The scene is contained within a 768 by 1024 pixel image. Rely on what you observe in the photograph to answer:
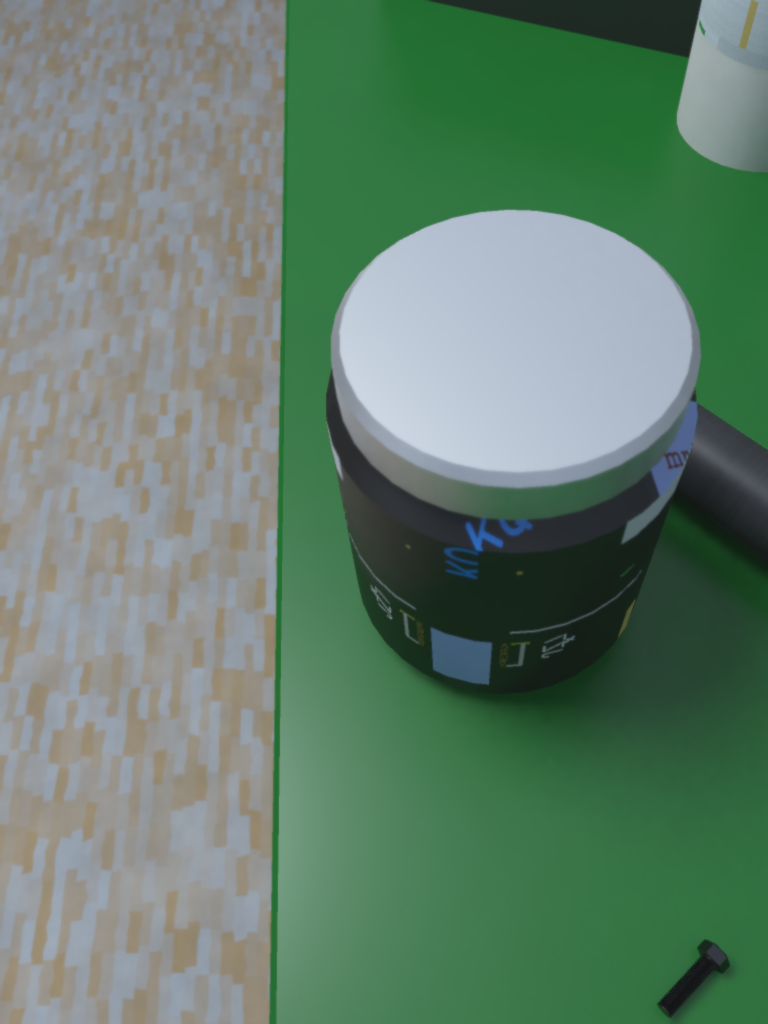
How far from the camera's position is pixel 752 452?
0.833 feet

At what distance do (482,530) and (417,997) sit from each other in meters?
0.112

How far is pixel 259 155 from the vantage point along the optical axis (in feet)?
5.415

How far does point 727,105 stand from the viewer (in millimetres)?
335

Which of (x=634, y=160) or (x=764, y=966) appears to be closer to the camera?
(x=764, y=966)

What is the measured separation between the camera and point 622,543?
0.189 meters

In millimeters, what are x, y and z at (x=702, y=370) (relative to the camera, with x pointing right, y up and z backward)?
(103, 46, -302)

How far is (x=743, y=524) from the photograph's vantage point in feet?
0.829

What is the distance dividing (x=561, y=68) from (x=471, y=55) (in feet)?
0.128

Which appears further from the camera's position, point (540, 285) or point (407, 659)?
point (407, 659)

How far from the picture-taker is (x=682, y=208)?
34.2cm

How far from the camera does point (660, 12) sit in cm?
38.0

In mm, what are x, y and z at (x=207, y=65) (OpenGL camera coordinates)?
(-339, 859, -1805)

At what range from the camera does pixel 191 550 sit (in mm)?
1229

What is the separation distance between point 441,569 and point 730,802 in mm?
102

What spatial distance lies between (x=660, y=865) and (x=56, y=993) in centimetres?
93.2

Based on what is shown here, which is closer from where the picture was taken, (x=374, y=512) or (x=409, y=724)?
(x=374, y=512)

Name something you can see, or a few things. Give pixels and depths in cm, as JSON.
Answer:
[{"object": "bolt", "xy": [694, 976], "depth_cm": 20.7}]
